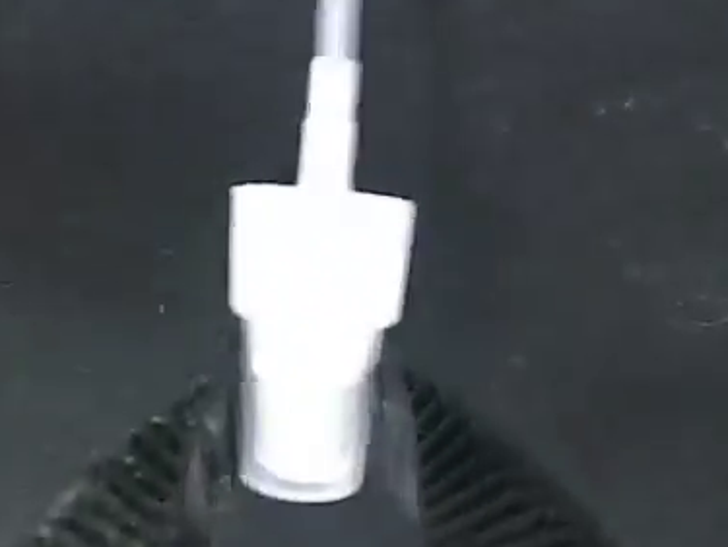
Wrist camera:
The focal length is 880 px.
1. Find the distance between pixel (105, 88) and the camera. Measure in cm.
13.9 cm
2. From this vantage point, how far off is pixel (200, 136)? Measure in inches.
5.6 in
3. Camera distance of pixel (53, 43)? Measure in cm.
13.6 cm
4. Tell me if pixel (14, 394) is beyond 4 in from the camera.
yes
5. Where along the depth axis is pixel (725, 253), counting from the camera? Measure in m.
0.153 m
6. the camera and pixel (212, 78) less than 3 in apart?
no
